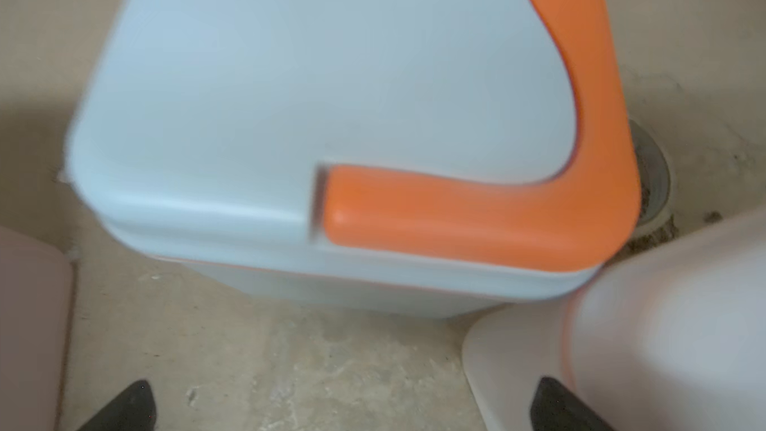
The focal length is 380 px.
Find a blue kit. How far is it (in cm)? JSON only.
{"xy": [329, 53], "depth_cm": 10.5}
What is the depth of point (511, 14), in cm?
10.8
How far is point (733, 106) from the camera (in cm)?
27.6
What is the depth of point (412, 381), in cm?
21.6
